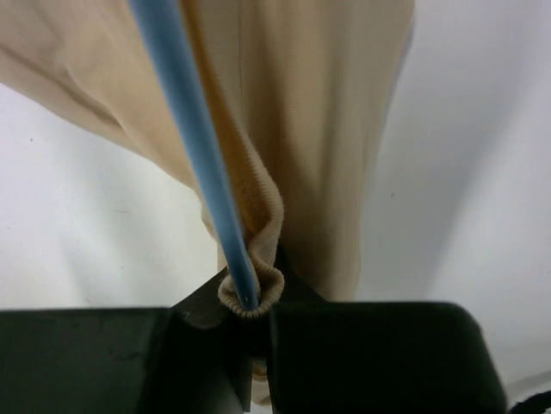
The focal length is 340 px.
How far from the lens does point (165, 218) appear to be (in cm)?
26.0

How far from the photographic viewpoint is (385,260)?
0.712 ft

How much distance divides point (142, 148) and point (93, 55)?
0.058 m

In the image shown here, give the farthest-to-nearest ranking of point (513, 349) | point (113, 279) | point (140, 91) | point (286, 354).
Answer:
1. point (113, 279)
2. point (513, 349)
3. point (140, 91)
4. point (286, 354)

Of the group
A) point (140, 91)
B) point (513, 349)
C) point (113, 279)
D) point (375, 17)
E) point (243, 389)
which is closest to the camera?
point (243, 389)

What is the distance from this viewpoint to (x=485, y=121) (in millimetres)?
154

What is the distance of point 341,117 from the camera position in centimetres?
16.0

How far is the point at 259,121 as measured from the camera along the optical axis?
16.4cm

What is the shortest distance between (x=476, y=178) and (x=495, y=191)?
0.012m

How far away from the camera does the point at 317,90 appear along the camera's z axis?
0.499 ft

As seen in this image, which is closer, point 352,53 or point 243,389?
point 243,389

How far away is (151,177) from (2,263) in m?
0.295

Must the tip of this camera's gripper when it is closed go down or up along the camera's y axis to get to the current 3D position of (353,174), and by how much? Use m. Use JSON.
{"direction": "up", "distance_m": 0.036}

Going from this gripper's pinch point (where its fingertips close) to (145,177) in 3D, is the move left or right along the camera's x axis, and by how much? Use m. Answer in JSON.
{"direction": "left", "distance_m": 0.088}

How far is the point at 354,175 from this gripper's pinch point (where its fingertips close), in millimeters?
65

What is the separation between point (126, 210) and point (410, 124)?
0.218m

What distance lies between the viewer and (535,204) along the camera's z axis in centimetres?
16.8

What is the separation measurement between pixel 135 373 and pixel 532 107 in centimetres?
17.8

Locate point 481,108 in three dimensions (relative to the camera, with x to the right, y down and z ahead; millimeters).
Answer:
(92, -45, 151)

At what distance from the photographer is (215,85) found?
13.4 centimetres

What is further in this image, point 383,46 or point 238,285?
point 383,46

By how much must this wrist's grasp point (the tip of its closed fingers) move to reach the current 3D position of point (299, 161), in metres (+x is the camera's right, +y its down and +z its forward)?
(0.017, -0.041, 0.015)

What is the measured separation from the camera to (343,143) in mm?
166

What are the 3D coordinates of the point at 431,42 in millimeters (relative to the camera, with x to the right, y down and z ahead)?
(65, -70, 143)

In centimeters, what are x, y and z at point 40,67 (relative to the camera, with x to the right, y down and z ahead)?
(-14.9, -8.7, 20.8)

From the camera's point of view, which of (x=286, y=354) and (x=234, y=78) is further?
(x=234, y=78)

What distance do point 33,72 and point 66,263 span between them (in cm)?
21.0
